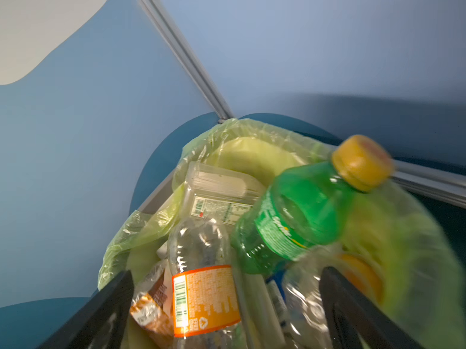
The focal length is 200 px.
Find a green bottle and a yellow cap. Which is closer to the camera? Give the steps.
Green bottle: at (297, 214), depth ≈ 14.1 cm
Yellow cap: at (361, 161), depth ≈ 11.8 cm
Compare the depths: 11.8 < 14.1
Closer: yellow cap
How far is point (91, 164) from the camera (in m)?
0.502
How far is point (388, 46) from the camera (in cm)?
24.2
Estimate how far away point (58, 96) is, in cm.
43.2
